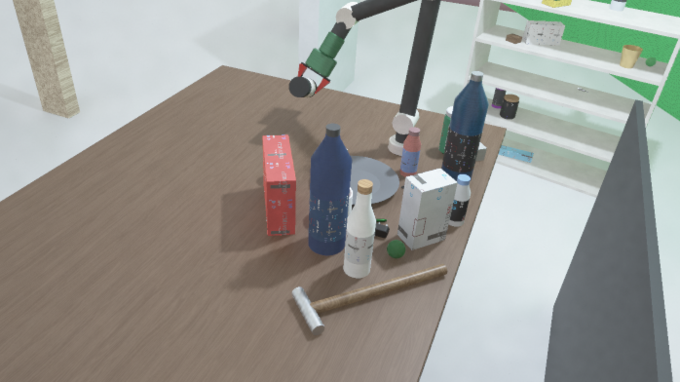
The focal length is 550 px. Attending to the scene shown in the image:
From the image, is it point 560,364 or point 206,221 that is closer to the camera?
point 206,221

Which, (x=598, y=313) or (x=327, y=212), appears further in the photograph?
(x=598, y=313)

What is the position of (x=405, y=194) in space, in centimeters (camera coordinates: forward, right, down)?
(125.5, 15.0, 0.8)

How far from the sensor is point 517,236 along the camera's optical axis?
2481mm

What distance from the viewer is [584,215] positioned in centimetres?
263.9

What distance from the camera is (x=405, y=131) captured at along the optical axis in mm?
1592

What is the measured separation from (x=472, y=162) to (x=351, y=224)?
0.519 meters

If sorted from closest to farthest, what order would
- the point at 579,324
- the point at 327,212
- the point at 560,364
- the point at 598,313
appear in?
1. the point at 327,212
2. the point at 598,313
3. the point at 579,324
4. the point at 560,364

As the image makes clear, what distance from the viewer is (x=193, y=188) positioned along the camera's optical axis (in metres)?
1.441

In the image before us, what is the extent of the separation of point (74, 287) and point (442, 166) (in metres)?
0.978

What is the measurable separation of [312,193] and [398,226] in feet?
0.838

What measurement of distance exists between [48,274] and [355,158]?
0.841 metres

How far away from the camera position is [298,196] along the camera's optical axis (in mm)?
1440

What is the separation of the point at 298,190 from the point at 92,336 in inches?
24.79

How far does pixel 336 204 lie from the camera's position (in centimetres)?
117.5

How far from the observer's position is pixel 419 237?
1.274 m

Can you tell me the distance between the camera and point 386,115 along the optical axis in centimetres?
185.3

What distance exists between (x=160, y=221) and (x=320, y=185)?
1.443 feet

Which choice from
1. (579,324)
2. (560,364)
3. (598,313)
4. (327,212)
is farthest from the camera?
(560,364)

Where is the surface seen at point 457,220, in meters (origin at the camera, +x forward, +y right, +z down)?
(1.363, 0.290, 0.073)

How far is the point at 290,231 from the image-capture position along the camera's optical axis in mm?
1303

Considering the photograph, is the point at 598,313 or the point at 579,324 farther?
the point at 579,324

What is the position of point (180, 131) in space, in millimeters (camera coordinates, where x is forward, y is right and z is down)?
(1689, -498, -187)
